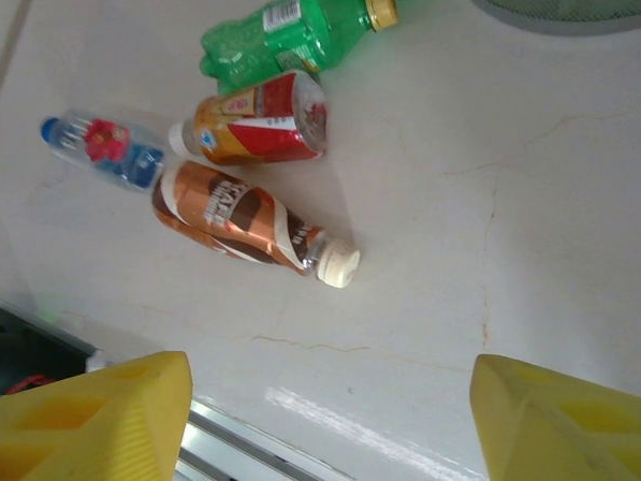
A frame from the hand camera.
How far left or right, up or down, and forward or back must the fingertips move to reach the red-labelled bottle at (262, 116)?
A: 5 cm left / 1 cm up / 23 cm forward B: 5 cm right / 1 cm up / 23 cm forward
Answer:
A
With depth held fixed, what translation aligns the gripper with the green bottle at (291, 25)?
A: 3 cm right / 6 cm up B: 3 cm left / 6 cm down C: 3 cm left / 6 cm up D: 3 cm right / 6 cm down
Answer:
C
Please report the distance between the fingertips and the small blue-capped bottle at (98, 143).
A: 37 cm B: 19 cm
Answer:
A
Ignoring left-right and up-down, how far ahead of the fingers along the gripper's pointing direction is the brown bottle at (236, 216)?
A: 6 cm B: 11 cm C: 20 cm D: 36 cm
Answer:
C
Tell me how much farther the gripper must advance to line up with the green bottle at (291, 25).
A: 6 cm B: 12 cm C: 58 cm D: 27 cm
Answer:
D
Side offset from my fingertips to the brown bottle at (236, 216)?
A: 7 cm right B: 7 cm left
Answer:
B
